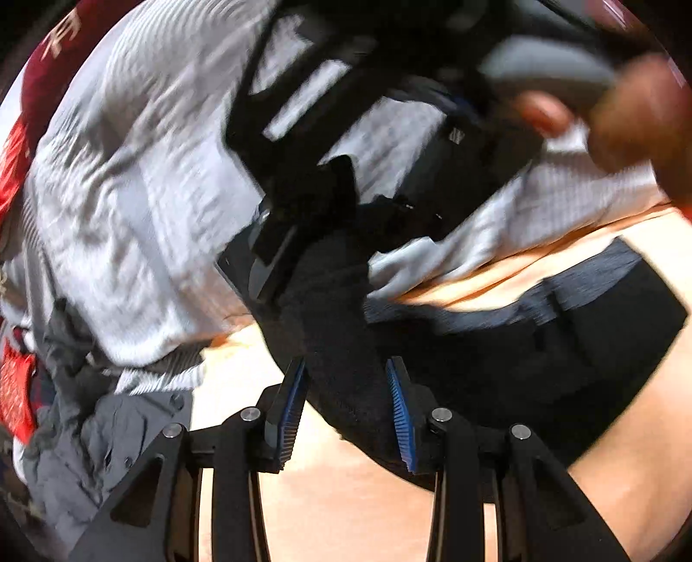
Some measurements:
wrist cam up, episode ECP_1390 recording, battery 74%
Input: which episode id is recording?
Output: The episode being recorded is ECP_1390.
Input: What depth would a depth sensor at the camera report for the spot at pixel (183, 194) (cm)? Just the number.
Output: 23.3
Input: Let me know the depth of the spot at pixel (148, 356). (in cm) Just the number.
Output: 30.4
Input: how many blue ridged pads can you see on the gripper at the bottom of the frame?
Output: There are two blue ridged pads.
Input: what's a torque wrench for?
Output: It tightens a bolt or nut to a specific torque.
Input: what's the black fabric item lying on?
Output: It's lying on a peach-coloured, cloth-like surface.
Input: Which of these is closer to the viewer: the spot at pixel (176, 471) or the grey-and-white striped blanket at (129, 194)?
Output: spot at pixel (176, 471)
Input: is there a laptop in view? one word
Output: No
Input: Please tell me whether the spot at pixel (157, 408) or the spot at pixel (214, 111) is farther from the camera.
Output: spot at pixel (157, 408)
